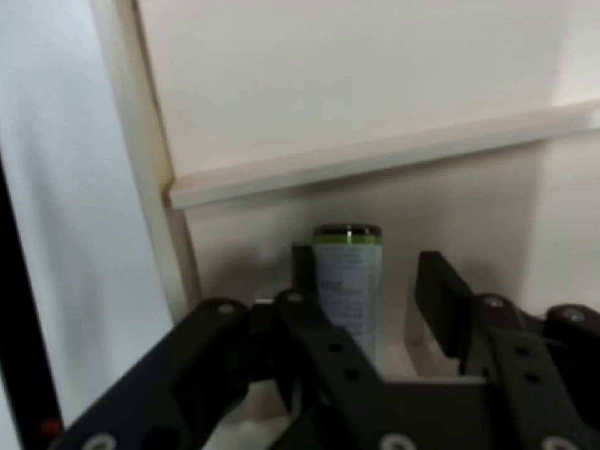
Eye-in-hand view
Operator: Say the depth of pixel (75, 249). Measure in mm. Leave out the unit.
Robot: 161
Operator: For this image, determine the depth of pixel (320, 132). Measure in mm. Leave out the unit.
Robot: 160
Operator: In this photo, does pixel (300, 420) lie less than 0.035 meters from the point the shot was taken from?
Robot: No.
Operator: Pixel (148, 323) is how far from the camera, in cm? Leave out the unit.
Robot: 17.4
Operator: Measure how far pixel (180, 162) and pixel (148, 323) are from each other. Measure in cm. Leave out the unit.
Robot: 6.4
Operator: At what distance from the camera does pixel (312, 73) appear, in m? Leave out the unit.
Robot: 0.153
